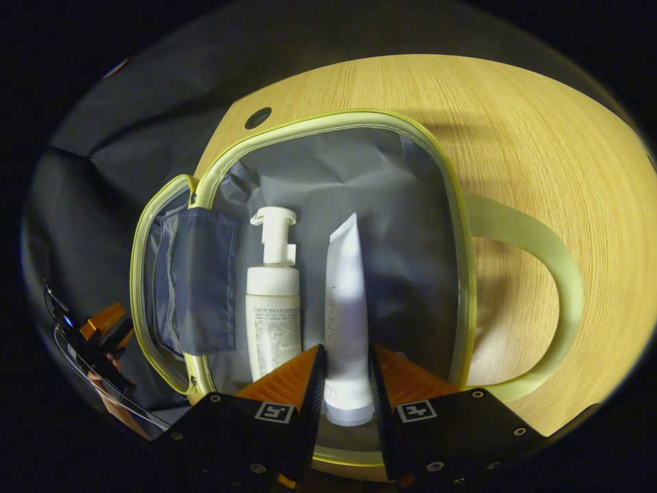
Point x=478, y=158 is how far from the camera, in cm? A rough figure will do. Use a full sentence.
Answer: The range from the camera to point x=478, y=158 is 14 cm.
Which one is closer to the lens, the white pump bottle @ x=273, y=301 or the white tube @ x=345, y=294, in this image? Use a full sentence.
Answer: From the camera's viewpoint, the closer of the white pump bottle @ x=273, y=301 and the white tube @ x=345, y=294 is the white tube.
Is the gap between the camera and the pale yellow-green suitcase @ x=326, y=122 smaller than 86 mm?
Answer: No.
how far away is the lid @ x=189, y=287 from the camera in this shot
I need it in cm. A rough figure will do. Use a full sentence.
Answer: The camera sees the lid @ x=189, y=287 at a depth of 16 cm.
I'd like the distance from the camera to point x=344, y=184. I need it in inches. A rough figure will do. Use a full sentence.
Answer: From where the picture was taken, point x=344, y=184 is about 7 in away.
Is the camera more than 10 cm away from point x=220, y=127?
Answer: Yes.
